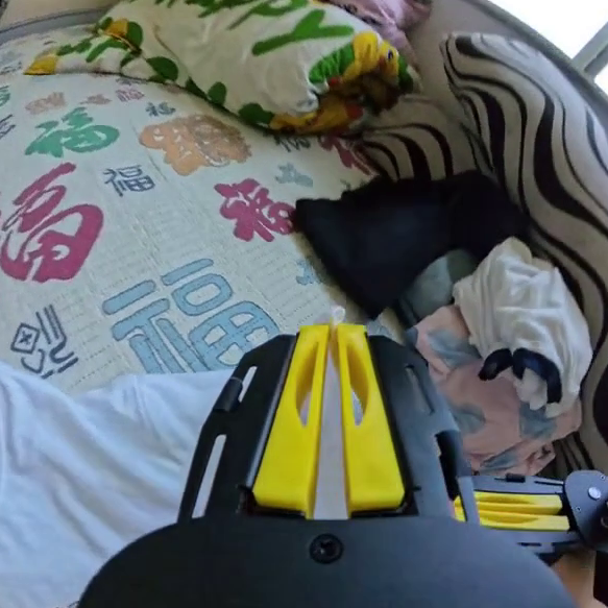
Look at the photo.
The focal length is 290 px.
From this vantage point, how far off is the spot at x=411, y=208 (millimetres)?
396mm.
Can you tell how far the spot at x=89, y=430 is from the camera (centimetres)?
17.4cm.
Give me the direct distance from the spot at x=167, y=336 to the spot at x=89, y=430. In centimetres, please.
10.2cm.
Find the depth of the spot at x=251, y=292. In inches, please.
11.8in.
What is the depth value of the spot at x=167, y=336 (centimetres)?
24.1cm.
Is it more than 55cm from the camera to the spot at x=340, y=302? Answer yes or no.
No.
